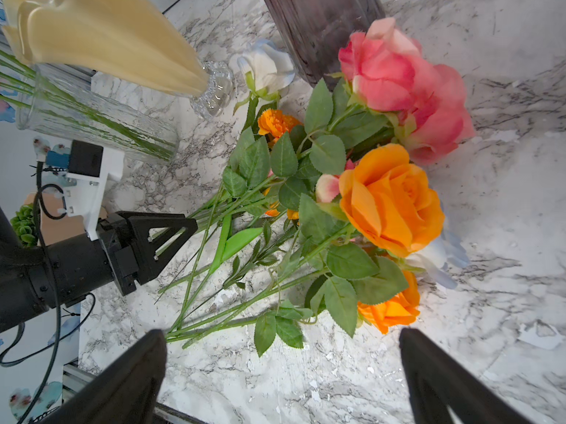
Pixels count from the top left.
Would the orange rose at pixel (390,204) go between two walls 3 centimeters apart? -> No.
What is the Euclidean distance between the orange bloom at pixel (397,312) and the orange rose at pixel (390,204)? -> 10.4 centimeters.
